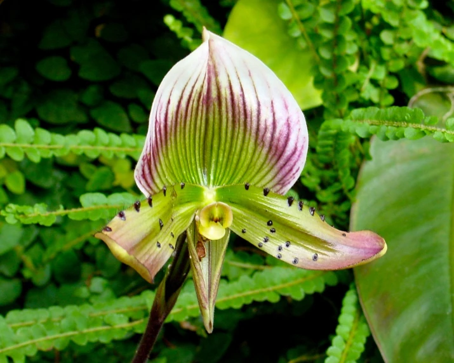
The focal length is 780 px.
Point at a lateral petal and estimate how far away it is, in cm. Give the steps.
Pixel: (296, 231)
Opposite edges: (217, 199), (377, 257)
Span in the image = sqrt((377 - 217)**2 + (257 - 199)**2) = 170 px
True span ~ 5.4 cm
Distance from the camera = focal length * true span / span in the image = 780 * 5.4 / 170 = 24.8 cm
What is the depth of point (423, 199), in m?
0.329
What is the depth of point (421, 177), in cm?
33.6
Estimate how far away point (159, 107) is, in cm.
23.6
